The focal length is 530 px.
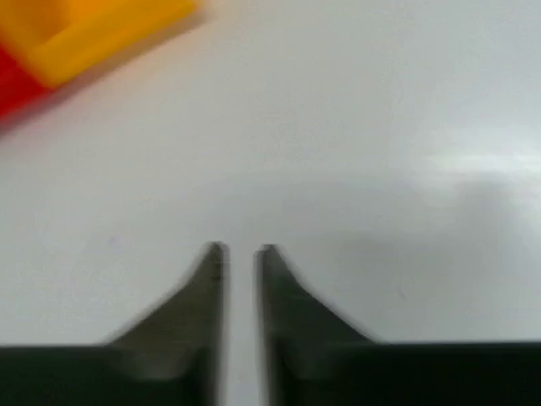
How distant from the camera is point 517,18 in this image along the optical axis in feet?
0.915

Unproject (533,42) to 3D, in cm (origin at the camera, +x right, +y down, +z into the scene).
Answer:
(13.8, -8.4, 27.6)

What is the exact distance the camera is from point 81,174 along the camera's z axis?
382 mm

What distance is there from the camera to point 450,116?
29.2cm

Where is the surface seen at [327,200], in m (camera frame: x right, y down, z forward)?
(0.034, -0.002, 0.317)

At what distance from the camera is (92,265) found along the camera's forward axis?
1.242 feet

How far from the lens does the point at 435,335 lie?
11.69 inches

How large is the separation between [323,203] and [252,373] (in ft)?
0.378

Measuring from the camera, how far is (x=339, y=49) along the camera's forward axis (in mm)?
313

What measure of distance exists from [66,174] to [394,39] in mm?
249

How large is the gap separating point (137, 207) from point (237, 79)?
112 mm

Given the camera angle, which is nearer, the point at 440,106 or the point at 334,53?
the point at 440,106

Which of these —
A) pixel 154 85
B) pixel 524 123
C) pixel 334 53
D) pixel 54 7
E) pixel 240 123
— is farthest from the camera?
pixel 54 7

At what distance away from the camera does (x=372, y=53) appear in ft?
1.004

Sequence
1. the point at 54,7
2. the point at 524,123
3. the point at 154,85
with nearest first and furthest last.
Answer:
the point at 524,123 → the point at 154,85 → the point at 54,7

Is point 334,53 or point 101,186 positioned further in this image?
point 101,186

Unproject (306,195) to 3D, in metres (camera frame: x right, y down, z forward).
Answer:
(0.021, -0.005, 0.321)

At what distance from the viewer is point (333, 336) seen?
83mm

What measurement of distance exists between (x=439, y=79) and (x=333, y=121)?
6.4cm

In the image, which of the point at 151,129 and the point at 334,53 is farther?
the point at 151,129

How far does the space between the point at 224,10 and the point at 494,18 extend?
16.3 cm

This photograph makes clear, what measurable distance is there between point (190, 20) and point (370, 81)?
130 millimetres

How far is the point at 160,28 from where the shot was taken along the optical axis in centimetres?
35.5
